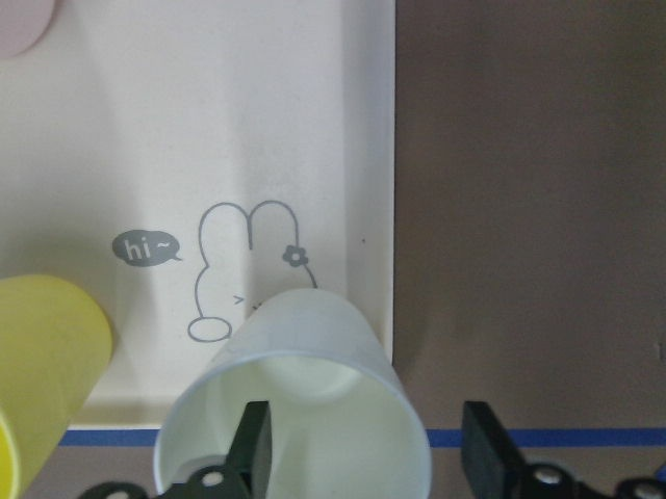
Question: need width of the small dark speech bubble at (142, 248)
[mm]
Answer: Approximately 15 millimetres

